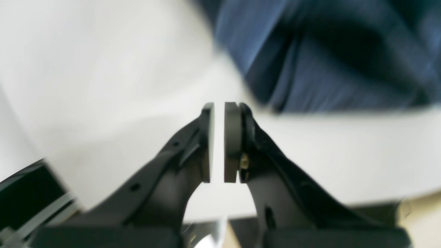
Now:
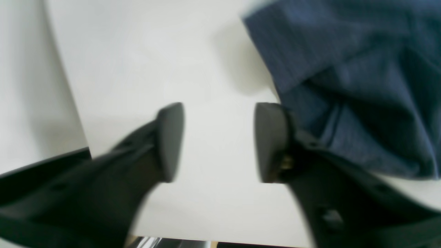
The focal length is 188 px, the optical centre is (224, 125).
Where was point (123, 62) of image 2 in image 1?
[37, 40]
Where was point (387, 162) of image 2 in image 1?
[371, 94]
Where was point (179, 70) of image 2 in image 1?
[99, 34]
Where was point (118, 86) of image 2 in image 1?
[43, 73]
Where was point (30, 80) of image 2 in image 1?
out of view
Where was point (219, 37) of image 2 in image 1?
out of view
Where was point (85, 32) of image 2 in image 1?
out of view
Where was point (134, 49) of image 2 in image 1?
[42, 20]
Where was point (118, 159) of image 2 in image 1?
on the gripper
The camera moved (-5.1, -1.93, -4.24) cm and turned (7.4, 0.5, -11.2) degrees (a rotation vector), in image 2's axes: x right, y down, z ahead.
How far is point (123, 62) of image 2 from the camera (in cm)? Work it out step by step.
In image 1: (37, 40)
Lens distortion: too large to triangulate
Estimated depth ≈ 25.9 cm
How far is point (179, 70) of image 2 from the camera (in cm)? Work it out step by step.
In image 1: (99, 34)
Lens distortion: small
Corrected for the turn = (99, 34) rotated by (-7.4, -0.5, 11.2) degrees = (121, 41)
Shift in x = 121 - 179 = -58 px
Pixels from centre = 121 - 224 = -103 px
Depth = (focal length × move right - pixels from centre × move ahead) / shift = (188 × (-5.1) - (-103) × (-4.24)) / (-58) = (-958.8 - 436.72) / (-58) = -1395.52 / (-58) = 24.1 cm
